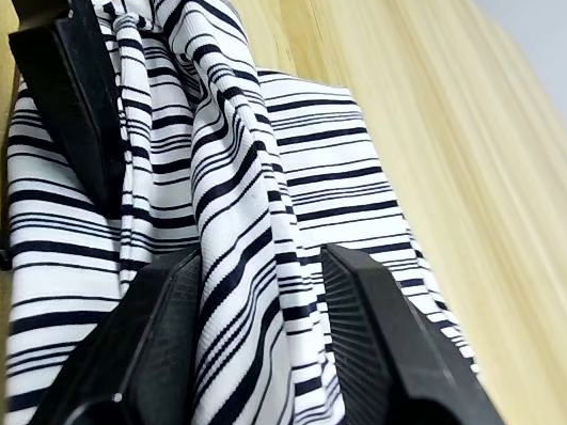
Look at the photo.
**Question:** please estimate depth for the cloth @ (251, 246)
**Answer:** It's roughly 4.2 in from the lens.

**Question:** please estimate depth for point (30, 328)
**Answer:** It's roughly 3.4 in from the lens.

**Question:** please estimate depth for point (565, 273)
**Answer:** It's roughly 13.0 in from the lens.

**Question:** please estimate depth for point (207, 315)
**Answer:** It's roughly 3.4 in from the lens.

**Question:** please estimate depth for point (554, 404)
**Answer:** It's roughly 8.4 in from the lens.

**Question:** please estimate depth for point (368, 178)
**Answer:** It's roughly 7.6 in from the lens.

